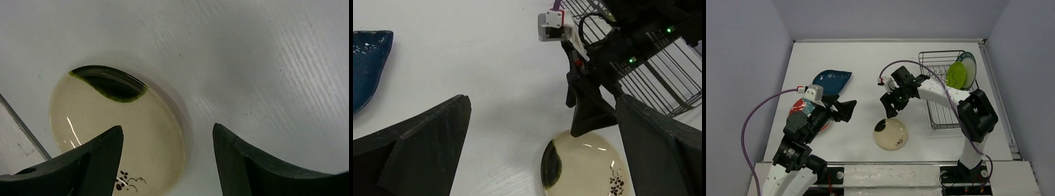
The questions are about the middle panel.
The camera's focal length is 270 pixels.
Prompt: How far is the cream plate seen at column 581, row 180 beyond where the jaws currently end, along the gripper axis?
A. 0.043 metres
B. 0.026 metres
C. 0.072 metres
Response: A

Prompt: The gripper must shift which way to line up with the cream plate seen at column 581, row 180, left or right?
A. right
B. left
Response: A

